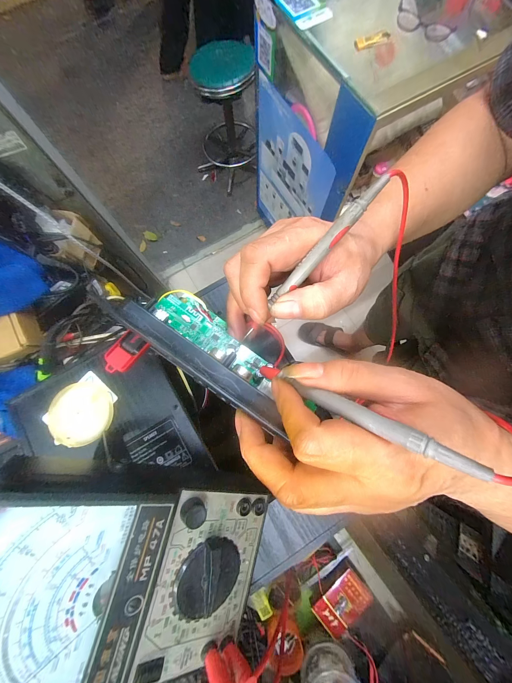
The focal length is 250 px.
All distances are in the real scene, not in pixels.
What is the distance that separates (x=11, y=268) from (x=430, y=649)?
2.947ft

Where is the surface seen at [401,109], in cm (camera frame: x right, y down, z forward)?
(31.7, -50.7, 55.5)

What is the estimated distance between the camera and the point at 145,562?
13.9 cm

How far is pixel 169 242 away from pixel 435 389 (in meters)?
1.819

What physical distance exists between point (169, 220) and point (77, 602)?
193.6 cm

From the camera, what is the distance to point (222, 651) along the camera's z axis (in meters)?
0.166

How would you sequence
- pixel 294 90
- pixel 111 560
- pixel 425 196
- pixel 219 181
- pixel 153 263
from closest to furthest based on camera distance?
pixel 111 560, pixel 425 196, pixel 294 90, pixel 153 263, pixel 219 181

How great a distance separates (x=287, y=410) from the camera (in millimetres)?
140

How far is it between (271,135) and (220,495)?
115.5cm

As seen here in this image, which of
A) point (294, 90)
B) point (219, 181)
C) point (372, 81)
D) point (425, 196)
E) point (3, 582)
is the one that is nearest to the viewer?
point (3, 582)

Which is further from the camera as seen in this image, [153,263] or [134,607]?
[153,263]

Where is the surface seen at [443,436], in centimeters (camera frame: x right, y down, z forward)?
(9.5, 4.8, 12.8)

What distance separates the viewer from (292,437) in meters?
0.131

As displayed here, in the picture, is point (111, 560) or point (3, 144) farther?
point (3, 144)

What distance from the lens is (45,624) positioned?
12.2 centimetres

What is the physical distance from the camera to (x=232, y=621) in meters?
0.176

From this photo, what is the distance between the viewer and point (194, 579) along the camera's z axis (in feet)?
0.530

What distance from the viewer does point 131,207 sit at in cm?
180.8

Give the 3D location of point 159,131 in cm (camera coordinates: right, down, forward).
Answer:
(-76.9, -166.6, 202.0)

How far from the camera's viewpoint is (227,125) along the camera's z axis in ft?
5.638

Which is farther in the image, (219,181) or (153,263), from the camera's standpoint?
(219,181)

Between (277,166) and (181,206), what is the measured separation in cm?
99.1

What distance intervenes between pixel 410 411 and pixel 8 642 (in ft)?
0.725
